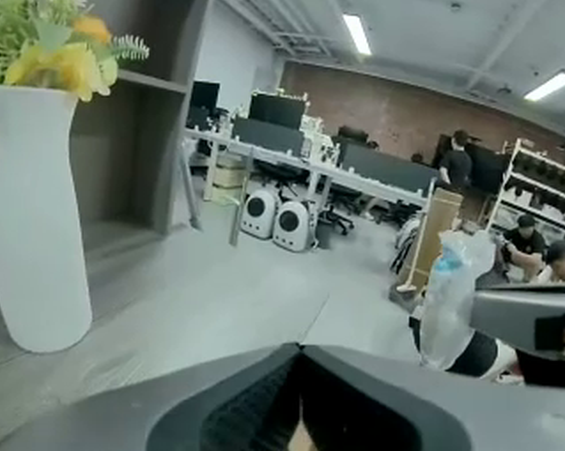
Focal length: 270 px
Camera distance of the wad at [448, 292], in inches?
Estimated at 5.9 in.
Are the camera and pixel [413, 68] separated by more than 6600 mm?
no
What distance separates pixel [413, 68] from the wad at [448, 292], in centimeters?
They're about 543.7 cm apart.
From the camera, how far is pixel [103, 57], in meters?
The camera is 0.207 m from pixel [103, 57].
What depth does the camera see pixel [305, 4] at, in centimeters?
I'd say 320.5 cm.
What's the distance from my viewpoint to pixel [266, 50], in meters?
About 4.749 m.
